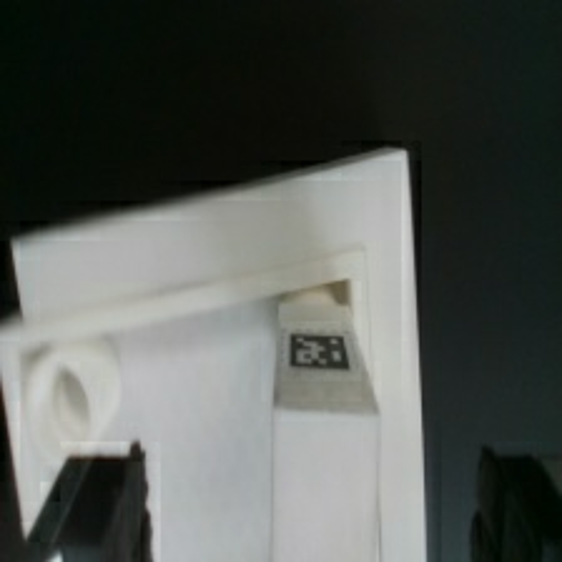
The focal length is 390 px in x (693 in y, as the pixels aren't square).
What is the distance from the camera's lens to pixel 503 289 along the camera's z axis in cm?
20.0

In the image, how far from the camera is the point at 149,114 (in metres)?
0.194

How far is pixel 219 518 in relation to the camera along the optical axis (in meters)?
0.215

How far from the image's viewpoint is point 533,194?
19.5cm

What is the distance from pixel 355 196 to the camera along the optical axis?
0.169 meters

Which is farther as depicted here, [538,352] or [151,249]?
[538,352]

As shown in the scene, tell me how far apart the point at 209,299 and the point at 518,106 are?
0.155 metres

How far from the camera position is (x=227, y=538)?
0.216m

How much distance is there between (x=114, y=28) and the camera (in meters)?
0.190

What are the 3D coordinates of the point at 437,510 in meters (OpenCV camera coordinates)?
(0.082, 0.071, 0.214)

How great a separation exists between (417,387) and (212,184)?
11.1cm

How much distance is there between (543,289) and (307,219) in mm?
125

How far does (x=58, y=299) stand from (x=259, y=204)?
0.303ft

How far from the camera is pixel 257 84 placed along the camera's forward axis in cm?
19.1

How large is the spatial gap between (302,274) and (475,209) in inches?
3.58

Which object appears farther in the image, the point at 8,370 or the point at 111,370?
the point at 111,370

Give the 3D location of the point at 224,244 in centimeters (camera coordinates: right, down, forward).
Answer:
(-2.6, -0.8, 17.3)

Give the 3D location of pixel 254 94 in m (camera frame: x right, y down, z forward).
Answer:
(-0.015, -0.050, 0.192)

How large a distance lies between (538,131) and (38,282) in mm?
235

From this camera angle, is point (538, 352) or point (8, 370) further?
point (538, 352)

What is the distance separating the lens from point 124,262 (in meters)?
0.174
